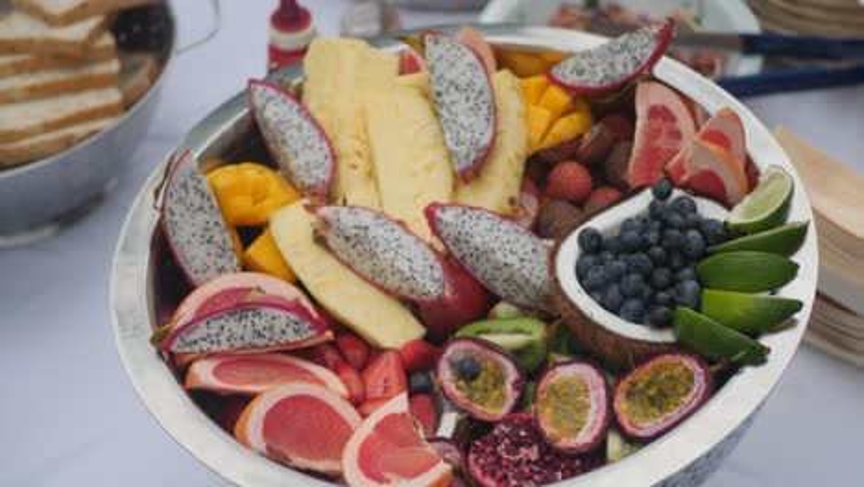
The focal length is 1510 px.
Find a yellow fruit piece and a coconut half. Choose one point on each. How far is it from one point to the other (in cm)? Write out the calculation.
Yellow fruit piece: at (340, 283), depth: about 92.5 cm
Coconut half: at (597, 316), depth: about 85.6 cm
Offset in the image plane: about 15.1 cm
Depth offset = 92.5 - 85.6 = 6.9 cm
Total distance = sqrt(offset in the image plane^2 + depth offset^2) = sqrt(15.1^2 + 6.9^2) = 16.6 cm
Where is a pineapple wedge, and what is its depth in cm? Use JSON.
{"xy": [408, 152], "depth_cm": 98.3}
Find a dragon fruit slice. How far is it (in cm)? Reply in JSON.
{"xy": [244, 327], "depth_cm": 87.4}
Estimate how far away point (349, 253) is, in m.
0.928
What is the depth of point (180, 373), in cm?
87.2
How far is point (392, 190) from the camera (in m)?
0.968
